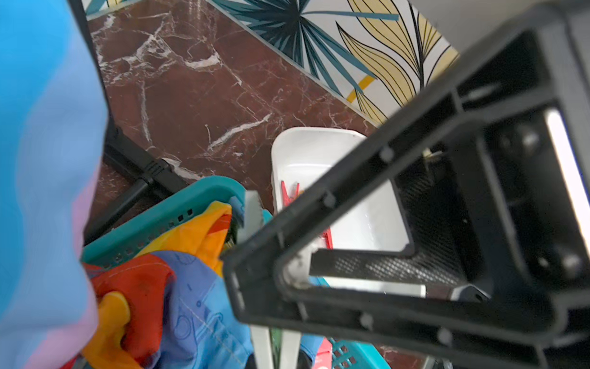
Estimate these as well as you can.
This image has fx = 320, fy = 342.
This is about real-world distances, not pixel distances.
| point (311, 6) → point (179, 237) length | 51.8 cm |
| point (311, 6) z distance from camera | 60.5 cm |
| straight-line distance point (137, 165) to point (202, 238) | 18.3 cm |
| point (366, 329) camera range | 7.2 cm |
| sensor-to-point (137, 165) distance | 39.0 cm |
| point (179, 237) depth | 24.3 cm |
